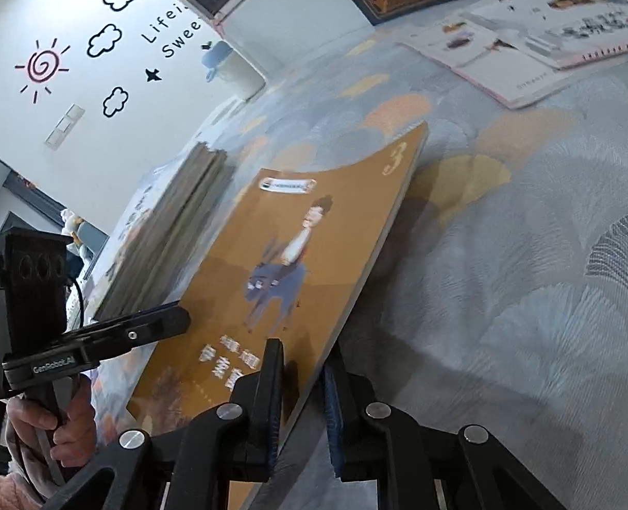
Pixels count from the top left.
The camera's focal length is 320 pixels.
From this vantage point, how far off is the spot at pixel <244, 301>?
6.9 in.
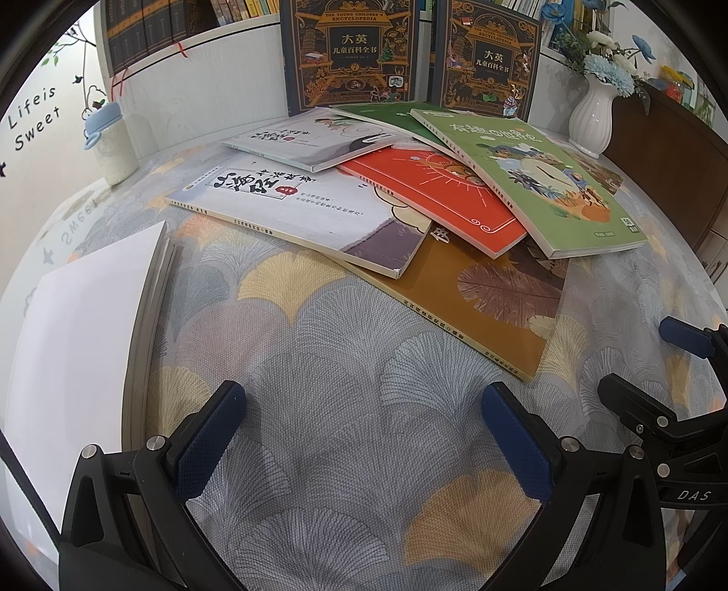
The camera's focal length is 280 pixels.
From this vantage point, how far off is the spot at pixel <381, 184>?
6.9 in.
